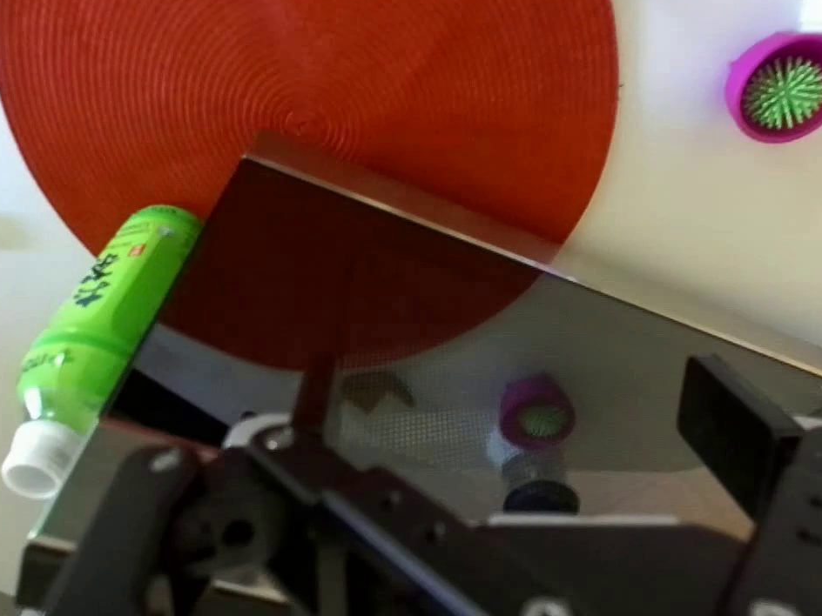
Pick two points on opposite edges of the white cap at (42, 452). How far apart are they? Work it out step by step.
Actual size ≈ 3.6 cm
Edges: (21, 495), (57, 423)
Size in the image = √((57 - 21)² + (495 - 423)²) = 80 px
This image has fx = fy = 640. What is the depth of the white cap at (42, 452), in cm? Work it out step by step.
Distance from the camera = focal length · actual size / size in the image = 640 · 3.6 / 80 = 28.8 cm
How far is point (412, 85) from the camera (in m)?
0.385
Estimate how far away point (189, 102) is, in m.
0.396
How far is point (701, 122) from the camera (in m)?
0.392
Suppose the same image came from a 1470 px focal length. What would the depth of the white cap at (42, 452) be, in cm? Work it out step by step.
Distance from the camera = focal length · actual size / size in the image = 1470 · 3.6 / 80 = 66.2 cm
